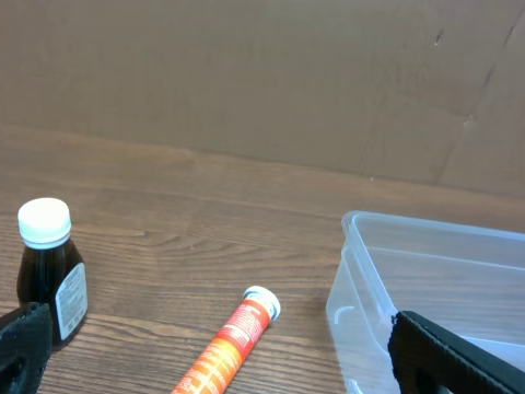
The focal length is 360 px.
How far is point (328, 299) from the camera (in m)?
0.323
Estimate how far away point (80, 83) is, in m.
0.572
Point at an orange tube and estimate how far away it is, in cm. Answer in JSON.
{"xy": [210, 375], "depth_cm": 22.8}
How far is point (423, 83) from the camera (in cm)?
54.3
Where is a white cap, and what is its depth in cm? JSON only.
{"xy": [45, 215], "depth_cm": 21.6}
